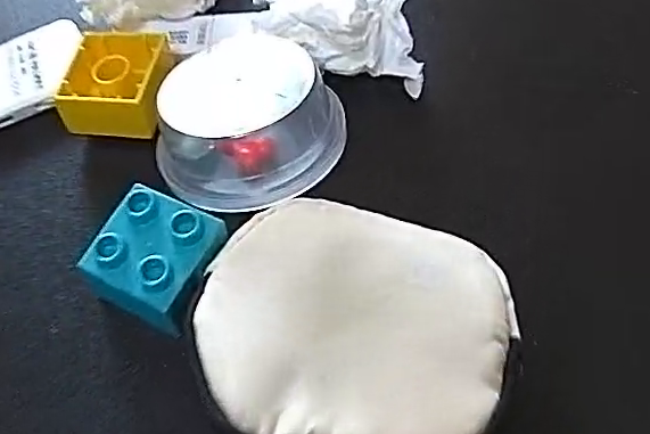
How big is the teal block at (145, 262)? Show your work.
Actual span ≈ 3.5 cm
Edge pixels: (123, 309), (176, 199)
Apparent span = sqrt((176 - 123)^2 + (309 - 199)^2) = 122 px
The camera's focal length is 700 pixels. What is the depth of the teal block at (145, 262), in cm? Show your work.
Depth = focal length * actual span / apparent span = 700 * 3.5 / 122 = 20.1 cm
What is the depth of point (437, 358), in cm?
16.8
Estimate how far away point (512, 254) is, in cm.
20.3
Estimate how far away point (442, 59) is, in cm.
24.1
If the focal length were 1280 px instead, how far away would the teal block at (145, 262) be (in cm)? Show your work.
Depth = focal length * actual span / apparent span = 1280 * 3.5 / 122 = 36.7 cm
